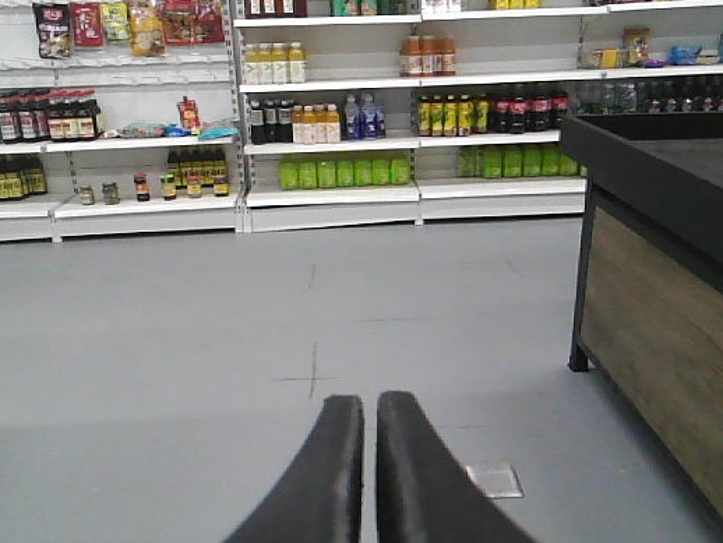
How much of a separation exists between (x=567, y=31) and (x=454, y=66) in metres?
0.638

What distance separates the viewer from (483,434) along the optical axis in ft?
5.859

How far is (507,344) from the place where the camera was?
2.263 meters

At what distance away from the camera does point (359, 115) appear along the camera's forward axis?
3.520 meters

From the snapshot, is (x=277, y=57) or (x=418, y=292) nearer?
(x=418, y=292)

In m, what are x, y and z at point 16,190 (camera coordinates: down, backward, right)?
(-0.419, -3.597, -1.785)

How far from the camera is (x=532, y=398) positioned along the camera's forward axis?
6.376 ft

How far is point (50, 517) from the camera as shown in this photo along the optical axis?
1.540 m

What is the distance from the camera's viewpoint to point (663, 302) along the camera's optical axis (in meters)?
1.477

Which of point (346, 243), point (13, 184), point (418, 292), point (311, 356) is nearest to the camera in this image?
point (311, 356)

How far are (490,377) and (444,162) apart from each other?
77.28 inches

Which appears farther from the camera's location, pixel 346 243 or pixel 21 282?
pixel 346 243

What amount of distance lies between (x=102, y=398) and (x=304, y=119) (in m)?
1.895

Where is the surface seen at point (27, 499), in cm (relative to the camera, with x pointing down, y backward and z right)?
(52.5, -160.4, -77.0)

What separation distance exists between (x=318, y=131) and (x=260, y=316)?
128.1 centimetres

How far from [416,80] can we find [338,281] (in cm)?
120.0

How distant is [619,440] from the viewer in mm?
1740

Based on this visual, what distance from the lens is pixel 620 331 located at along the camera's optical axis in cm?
172.2

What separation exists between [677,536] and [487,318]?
1.120 meters

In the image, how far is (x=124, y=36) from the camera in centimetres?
352.1

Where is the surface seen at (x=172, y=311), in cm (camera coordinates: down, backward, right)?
(15.3, -260.9, -71.5)

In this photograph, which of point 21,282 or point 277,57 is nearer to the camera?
point 21,282

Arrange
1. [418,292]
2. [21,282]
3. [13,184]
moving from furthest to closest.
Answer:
[13,184] → [21,282] → [418,292]
